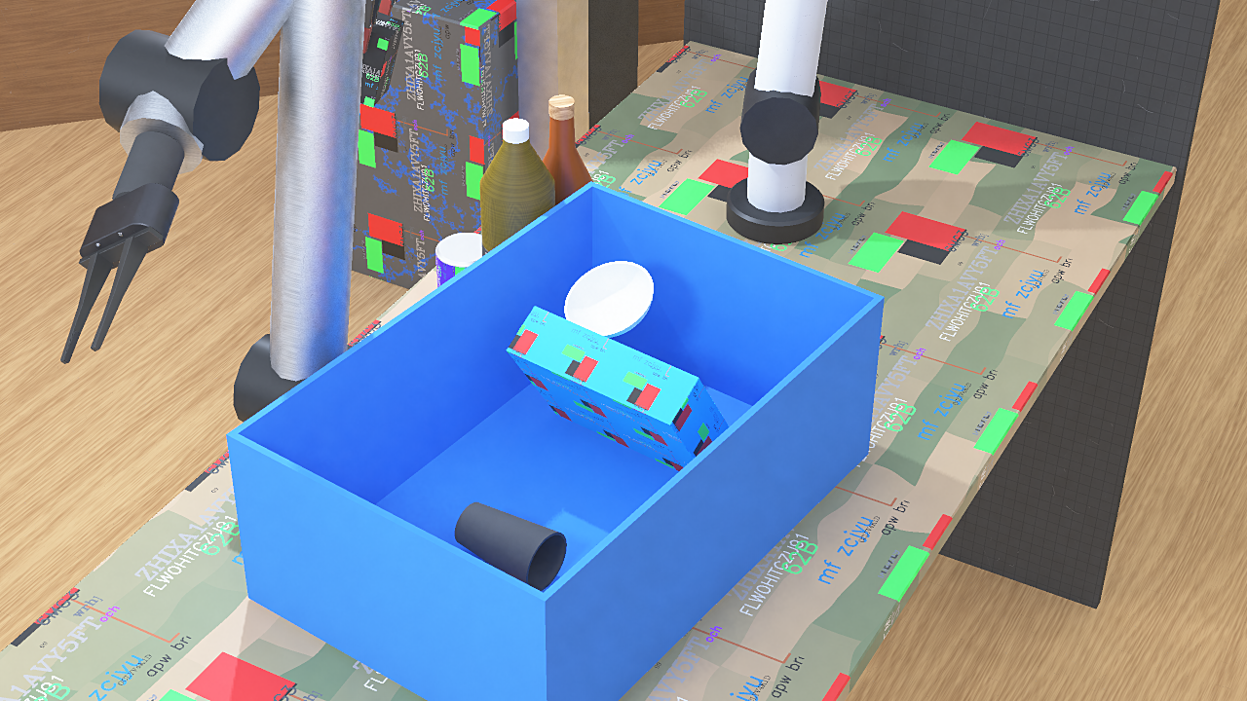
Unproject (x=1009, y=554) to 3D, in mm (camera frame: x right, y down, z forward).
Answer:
(645, 341, 3403)

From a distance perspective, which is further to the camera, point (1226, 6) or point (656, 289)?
point (1226, 6)

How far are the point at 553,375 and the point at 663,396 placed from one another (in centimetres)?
13.9

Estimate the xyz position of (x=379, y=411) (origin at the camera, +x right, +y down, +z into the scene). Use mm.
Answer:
(-264, 66, 2206)

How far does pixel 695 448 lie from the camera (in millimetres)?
2222

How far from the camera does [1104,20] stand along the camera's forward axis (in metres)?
2.814

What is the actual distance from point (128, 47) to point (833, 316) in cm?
80.9

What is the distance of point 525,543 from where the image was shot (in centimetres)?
211.9

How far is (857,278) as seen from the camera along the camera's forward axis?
2644 millimetres

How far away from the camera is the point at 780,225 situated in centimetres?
268.7

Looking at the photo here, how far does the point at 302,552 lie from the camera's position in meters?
2.036

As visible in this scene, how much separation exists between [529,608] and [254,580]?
405mm

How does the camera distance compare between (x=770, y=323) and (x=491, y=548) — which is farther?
(x=770, y=323)

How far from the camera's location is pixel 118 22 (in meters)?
4.536

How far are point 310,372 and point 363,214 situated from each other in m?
1.897

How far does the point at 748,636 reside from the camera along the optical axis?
2110mm

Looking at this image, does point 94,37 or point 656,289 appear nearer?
point 656,289
